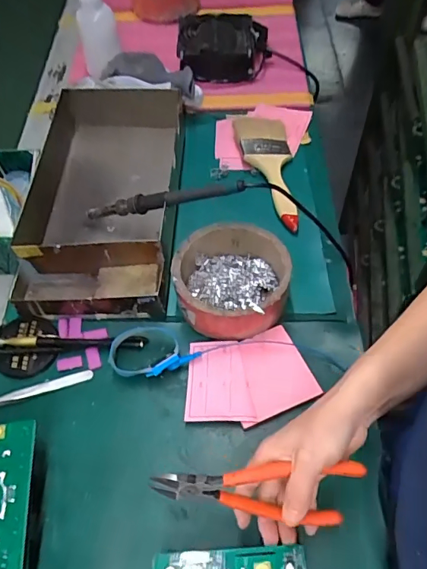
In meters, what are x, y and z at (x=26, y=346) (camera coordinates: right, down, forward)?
(-0.194, 0.065, 0.472)

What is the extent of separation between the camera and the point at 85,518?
0.39 m

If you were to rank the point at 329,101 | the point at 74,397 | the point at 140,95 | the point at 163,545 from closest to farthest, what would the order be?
1. the point at 163,545
2. the point at 74,397
3. the point at 140,95
4. the point at 329,101

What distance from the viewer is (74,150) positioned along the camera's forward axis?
65.2 centimetres

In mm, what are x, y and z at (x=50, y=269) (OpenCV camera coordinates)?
(-180, -16, 508)

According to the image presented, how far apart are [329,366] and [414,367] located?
0.13 m

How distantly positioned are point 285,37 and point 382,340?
0.69 meters

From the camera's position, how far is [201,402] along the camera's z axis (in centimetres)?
43.6

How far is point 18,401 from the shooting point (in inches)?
17.67

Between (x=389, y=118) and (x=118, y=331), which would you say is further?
(x=389, y=118)

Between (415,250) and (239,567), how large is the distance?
2.014 ft

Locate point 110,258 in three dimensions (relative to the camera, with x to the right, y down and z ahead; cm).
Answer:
(-11.0, -2.7, 49.4)

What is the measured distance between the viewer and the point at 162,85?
633mm

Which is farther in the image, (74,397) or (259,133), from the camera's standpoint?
(259,133)

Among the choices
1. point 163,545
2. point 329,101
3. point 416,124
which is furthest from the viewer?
point 329,101

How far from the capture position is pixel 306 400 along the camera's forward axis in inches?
17.06

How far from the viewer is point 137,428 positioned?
428 mm

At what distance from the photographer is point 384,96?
3.149ft

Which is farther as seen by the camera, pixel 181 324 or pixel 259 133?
pixel 259 133

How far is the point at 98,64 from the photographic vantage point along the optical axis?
2.402 feet

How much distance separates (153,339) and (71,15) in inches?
20.11

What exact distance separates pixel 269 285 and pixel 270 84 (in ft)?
1.24

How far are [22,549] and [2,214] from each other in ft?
1.17
